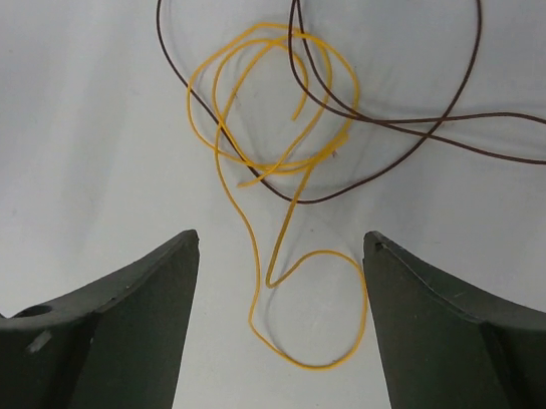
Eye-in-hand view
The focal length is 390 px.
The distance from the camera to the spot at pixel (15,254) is 12.8 inches.
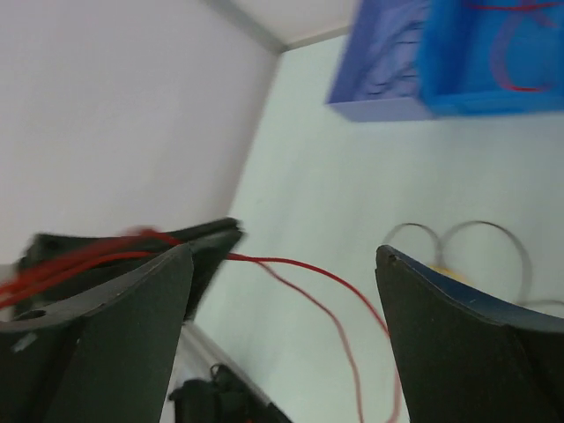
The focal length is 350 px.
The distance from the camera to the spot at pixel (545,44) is 16.2 inches.
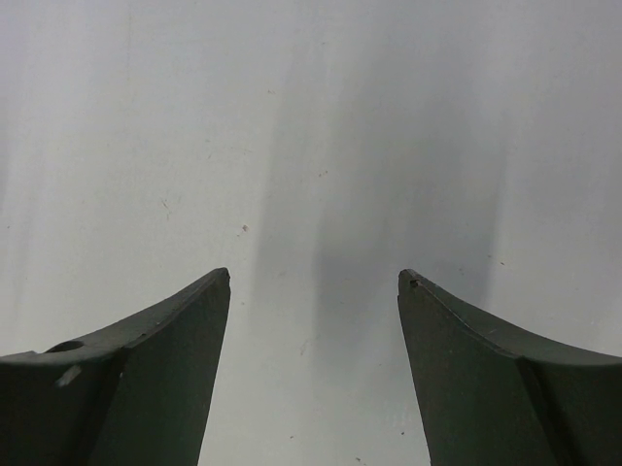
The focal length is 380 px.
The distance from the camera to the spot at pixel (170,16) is 11.0 inches.
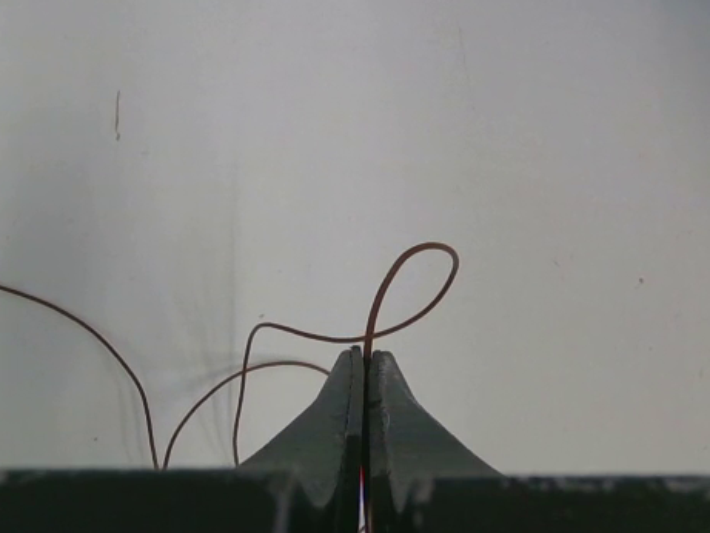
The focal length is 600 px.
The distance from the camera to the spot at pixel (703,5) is 17.7 inches.
